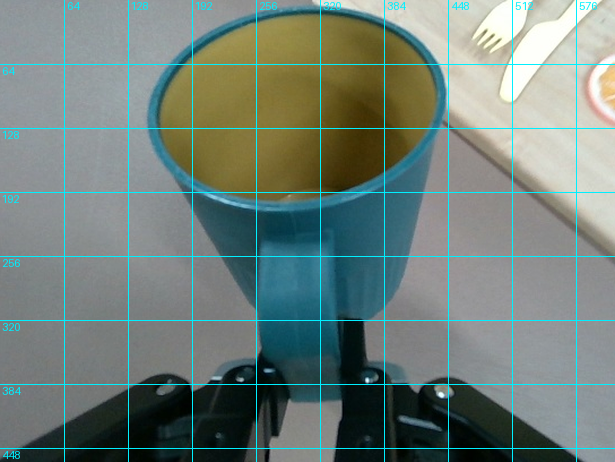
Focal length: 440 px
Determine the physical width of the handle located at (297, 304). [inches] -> 0.7
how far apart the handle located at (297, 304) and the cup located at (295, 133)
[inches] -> 3.5
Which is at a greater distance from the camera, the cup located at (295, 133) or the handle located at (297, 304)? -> cup
